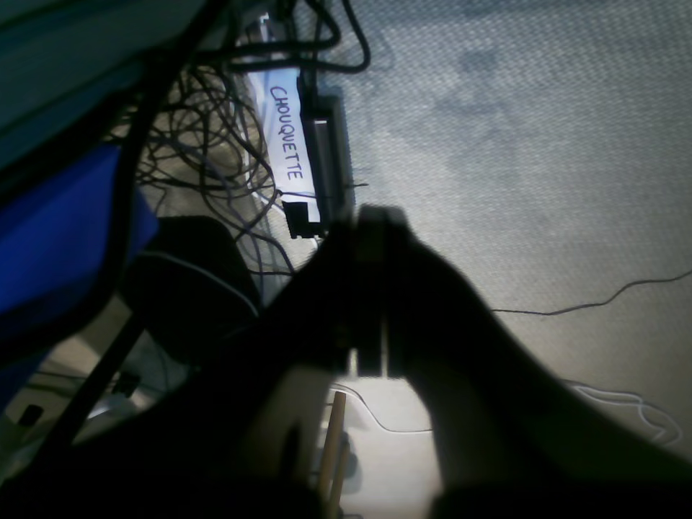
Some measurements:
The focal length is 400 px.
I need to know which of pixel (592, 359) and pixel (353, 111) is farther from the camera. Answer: Pixel (592, 359), it's more distant.
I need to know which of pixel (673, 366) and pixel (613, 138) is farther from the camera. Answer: Pixel (673, 366), it's more distant.
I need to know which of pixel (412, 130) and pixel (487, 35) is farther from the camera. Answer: Pixel (412, 130), it's more distant.
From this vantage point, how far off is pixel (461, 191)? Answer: 17.0 inches or so.
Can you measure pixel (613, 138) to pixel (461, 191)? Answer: Approximately 6.2 inches.
